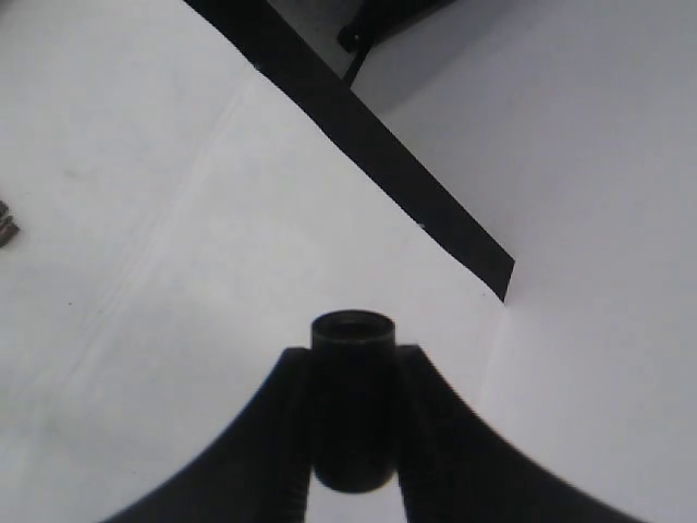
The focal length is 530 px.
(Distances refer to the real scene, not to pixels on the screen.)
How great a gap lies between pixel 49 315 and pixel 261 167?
18.6 centimetres

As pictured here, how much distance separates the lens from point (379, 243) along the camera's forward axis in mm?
507

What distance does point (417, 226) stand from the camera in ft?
1.79

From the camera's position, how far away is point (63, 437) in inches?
12.67

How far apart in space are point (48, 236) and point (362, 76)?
1.18m

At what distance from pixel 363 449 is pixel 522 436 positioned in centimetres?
47.0

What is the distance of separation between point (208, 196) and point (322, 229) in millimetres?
108

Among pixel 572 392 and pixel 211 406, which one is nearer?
pixel 211 406

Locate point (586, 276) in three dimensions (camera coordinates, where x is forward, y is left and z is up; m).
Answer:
(0.573, -0.253, -0.042)

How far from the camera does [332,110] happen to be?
488mm

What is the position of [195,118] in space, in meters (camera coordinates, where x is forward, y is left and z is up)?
(0.400, 0.115, 0.089)

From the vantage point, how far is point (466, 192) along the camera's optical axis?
806mm

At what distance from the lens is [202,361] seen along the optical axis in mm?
382

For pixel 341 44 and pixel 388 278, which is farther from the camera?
pixel 341 44

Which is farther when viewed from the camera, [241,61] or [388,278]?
[388,278]

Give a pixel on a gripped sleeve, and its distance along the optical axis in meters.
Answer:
(351, 418), 0.110 meters

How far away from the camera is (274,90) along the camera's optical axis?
44.9 cm

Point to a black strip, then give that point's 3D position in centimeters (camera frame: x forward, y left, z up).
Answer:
(359,143), at (50.6, -1.0, 8.9)

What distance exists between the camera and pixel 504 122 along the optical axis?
836 mm
